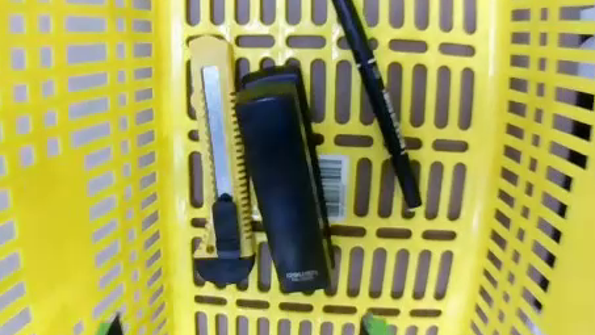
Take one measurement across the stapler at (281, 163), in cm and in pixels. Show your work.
True span ≈ 12.2 cm
Endpoints: (264, 75), (307, 292)
Apparent span = √((307 - 264)² + (292 - 75)²) = 221 px
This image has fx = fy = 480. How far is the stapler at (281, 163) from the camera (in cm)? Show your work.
Distance = focal length · true span / apparent span = 480 · 12.2 / 221 = 26.5 cm
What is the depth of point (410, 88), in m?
0.244
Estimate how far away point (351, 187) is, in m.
0.269
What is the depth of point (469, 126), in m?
0.240
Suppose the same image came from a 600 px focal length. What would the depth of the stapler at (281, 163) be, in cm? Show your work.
Distance = focal length · true span / apparent span = 600 · 12.2 / 221 = 33.1 cm
